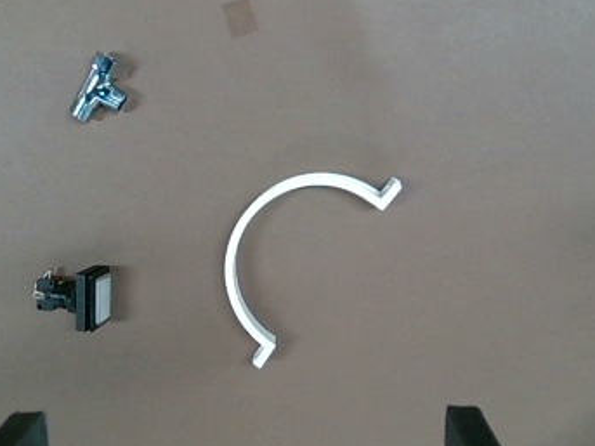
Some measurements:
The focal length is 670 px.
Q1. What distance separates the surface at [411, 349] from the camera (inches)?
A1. Estimated at 23.7 in.

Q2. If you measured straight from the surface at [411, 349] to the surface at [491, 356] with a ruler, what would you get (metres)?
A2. Best guess: 0.071 m.

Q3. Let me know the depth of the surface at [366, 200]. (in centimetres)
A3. Estimated at 56.9 cm.

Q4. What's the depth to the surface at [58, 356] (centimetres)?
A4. 60.4 cm, roughly.

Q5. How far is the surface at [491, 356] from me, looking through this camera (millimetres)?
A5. Roughly 603 mm.

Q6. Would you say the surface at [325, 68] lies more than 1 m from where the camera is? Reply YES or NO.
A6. NO.

